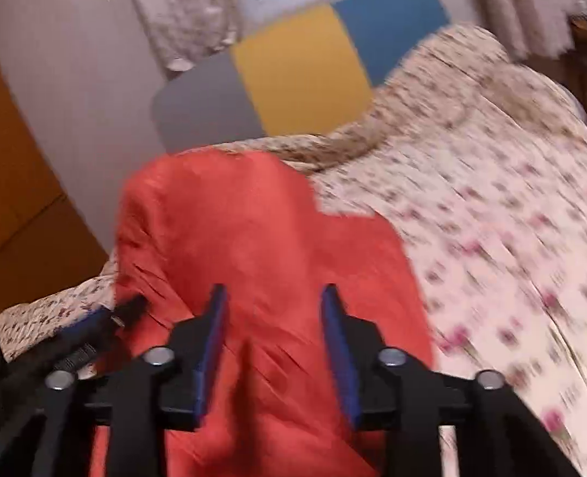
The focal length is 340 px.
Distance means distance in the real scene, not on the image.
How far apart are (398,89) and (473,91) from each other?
24.9 centimetres

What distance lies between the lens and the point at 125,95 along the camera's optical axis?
1361 millimetres

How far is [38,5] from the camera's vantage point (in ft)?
3.383

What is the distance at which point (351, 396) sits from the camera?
74mm

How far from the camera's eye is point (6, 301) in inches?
43.81

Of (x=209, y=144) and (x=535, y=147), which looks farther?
(x=209, y=144)

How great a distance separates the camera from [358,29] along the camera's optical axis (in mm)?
943

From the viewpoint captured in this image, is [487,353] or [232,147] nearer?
[487,353]

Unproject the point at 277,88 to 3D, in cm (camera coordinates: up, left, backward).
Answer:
(49.8, 5.0, -103.4)

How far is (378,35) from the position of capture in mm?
942

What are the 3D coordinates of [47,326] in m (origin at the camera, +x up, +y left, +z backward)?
(-0.219, 0.563, -0.605)

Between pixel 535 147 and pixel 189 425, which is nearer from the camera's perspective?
pixel 189 425

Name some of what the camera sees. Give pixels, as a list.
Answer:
- jacket [260,262]

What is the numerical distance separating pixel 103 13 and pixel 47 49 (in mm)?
417

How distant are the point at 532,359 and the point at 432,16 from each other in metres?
1.136

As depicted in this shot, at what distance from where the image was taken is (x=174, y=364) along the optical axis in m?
0.077

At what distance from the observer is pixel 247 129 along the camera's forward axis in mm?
1094

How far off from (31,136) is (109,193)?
64.2 cm
